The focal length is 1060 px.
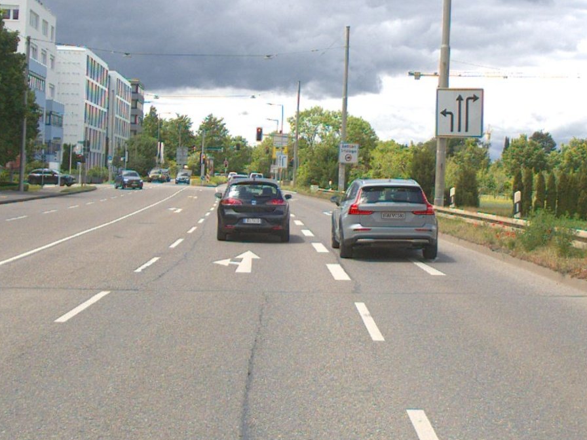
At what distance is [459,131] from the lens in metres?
33.7

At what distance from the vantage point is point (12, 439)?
610cm

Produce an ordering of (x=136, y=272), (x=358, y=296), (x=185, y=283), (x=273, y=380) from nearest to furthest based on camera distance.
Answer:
(x=273, y=380) < (x=358, y=296) < (x=185, y=283) < (x=136, y=272)

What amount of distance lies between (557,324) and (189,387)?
5011 millimetres

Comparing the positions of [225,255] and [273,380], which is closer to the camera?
[273,380]

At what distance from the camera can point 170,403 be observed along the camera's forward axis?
7205mm

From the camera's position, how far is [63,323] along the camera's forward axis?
425 inches

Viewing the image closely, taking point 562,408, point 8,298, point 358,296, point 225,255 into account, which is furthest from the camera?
point 225,255

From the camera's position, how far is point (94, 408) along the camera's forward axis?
6947 mm

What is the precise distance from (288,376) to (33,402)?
2037 mm

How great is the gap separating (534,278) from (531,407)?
9.69 m

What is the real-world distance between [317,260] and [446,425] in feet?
43.5

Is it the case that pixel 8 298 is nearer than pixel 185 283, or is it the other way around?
pixel 8 298

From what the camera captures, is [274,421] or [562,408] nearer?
[274,421]

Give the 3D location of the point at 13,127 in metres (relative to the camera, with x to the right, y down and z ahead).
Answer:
(-17.15, -5.42, 64.35)

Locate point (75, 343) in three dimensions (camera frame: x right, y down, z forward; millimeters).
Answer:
(-1977, 1065, 9592)

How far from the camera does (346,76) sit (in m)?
68.0

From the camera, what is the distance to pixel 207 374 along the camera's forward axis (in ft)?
26.9

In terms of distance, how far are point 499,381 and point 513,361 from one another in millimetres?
909

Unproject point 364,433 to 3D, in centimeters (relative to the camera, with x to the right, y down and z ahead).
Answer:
(44, 124, 655)

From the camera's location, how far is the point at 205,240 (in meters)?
24.9

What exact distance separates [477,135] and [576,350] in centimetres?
2454

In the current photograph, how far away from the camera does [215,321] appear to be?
1139cm
